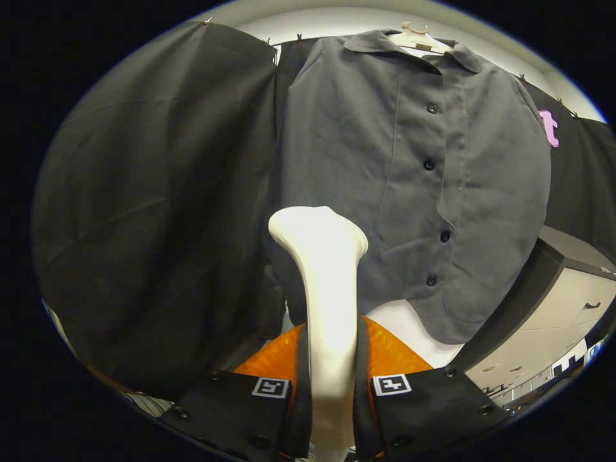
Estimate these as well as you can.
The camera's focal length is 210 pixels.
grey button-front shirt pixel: (418,186)
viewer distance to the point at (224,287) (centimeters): 87.4
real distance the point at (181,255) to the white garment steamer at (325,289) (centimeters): 70.9
